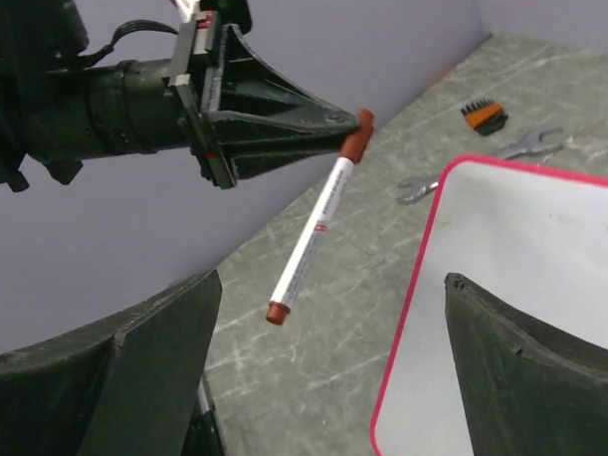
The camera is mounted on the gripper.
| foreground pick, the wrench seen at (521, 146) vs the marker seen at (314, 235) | the marker |
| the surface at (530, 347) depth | 8.0 cm |
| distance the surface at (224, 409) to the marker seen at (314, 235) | 41.2 cm |
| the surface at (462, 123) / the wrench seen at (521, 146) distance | 11.7 cm |
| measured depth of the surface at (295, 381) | 51.5 cm |
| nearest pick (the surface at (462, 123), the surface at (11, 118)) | the surface at (11, 118) |
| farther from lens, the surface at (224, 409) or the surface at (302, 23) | the surface at (302, 23) |
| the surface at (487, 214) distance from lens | 31.7 cm |
